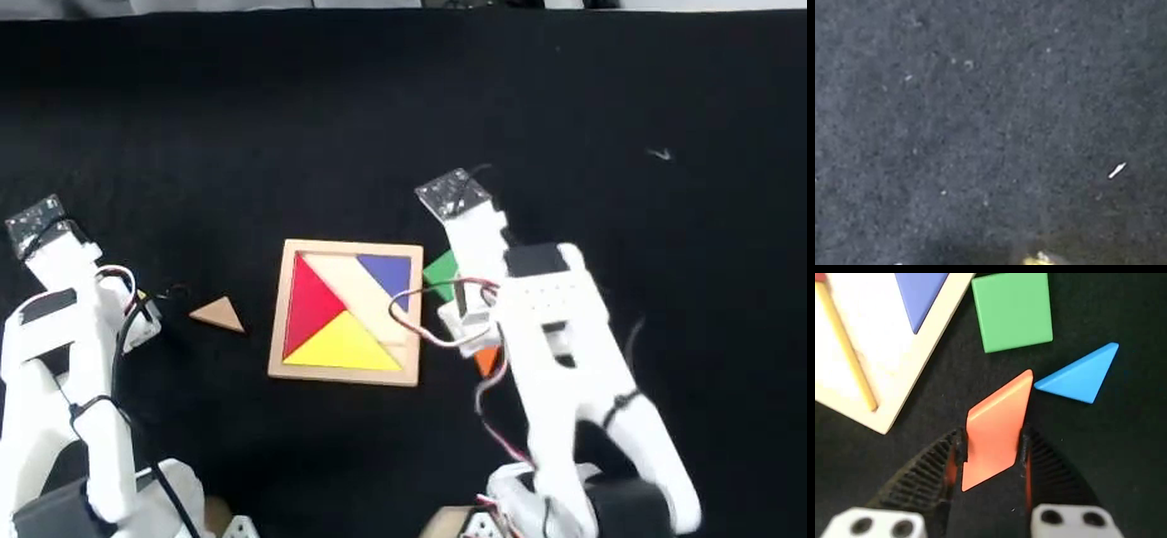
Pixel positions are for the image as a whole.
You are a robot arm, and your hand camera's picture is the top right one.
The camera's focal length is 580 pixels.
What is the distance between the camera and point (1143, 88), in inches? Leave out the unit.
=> 5.2
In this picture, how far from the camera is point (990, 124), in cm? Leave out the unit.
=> 12.7
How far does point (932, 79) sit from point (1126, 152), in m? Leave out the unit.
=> 0.045
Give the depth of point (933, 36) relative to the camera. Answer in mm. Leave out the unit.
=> 124
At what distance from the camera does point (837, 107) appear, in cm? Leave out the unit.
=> 12.2
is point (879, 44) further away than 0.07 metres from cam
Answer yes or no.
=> yes
